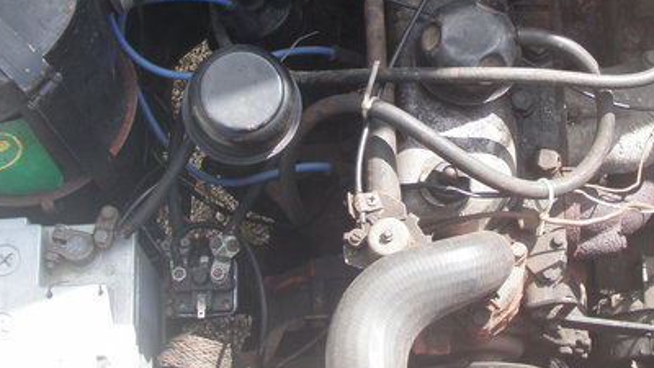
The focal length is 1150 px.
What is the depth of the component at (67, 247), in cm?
93.0
